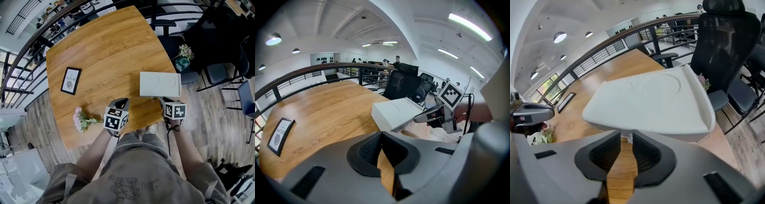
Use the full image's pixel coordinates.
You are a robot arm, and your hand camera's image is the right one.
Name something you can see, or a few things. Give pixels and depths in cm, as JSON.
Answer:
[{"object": "box", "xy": [652, 100], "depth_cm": 13.2}]

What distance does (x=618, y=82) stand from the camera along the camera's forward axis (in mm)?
199

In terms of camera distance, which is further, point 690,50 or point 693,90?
point 690,50

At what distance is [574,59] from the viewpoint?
14.855ft

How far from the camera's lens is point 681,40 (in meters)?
2.170

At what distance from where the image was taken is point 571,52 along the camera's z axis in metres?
3.884

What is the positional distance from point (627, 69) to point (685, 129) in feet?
1.380

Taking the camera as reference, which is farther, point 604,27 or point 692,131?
point 604,27

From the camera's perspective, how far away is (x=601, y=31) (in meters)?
3.832

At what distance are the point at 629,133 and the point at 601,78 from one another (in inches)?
19.56

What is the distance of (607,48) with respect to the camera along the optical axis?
4888 mm

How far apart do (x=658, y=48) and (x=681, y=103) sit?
103.9cm

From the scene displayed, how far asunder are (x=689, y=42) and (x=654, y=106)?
1.339 metres

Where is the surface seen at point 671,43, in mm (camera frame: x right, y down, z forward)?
(1424, -2219, 2344)

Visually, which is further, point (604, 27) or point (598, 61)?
point (598, 61)

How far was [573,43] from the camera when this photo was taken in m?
3.395

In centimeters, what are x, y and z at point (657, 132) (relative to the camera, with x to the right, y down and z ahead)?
(2.7, 4.2, 10.0)

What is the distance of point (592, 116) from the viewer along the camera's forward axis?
15.1 cm
